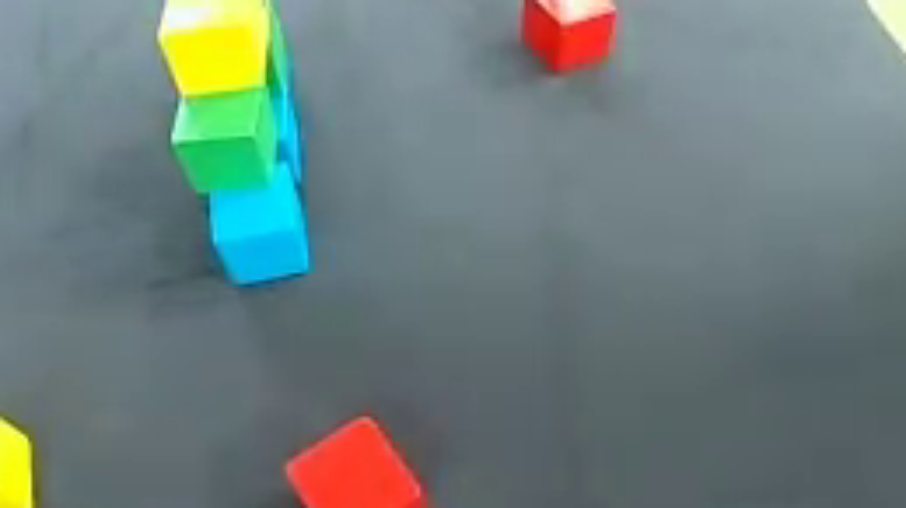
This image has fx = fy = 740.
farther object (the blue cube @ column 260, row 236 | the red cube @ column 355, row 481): the blue cube
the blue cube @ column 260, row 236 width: 32 millimetres
